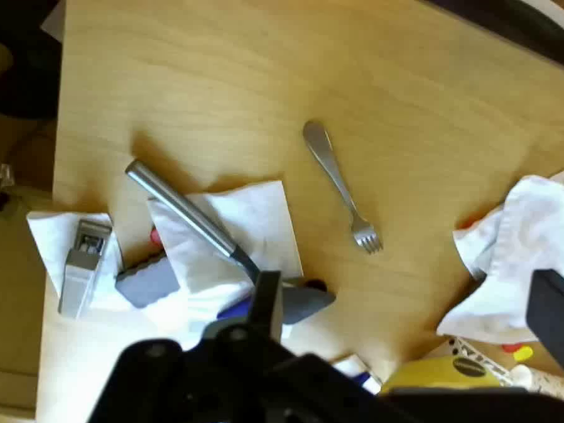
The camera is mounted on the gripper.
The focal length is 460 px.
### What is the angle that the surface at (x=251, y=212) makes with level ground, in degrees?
5

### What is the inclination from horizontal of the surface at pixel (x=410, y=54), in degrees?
0

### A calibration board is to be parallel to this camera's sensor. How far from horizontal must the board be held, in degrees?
35

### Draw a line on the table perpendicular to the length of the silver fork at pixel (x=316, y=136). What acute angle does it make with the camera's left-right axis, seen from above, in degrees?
27

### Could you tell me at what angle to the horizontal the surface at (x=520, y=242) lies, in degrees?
28

